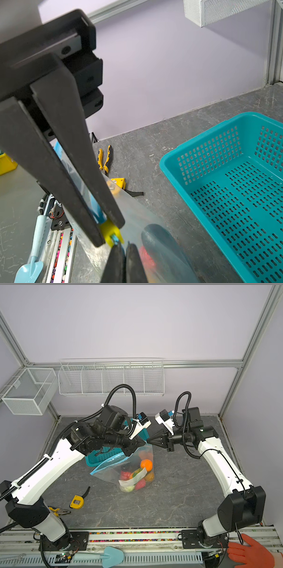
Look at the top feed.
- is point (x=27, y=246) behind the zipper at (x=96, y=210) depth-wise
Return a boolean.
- True
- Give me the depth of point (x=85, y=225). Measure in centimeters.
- Approx. 9.4 centimeters
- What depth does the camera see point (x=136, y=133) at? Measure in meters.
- Approx. 0.760 meters
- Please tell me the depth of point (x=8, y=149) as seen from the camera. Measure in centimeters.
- Approx. 8.0 centimeters
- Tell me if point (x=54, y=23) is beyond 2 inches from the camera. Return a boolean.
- True
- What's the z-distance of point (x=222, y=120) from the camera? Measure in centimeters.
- Approx. 67.7 centimeters
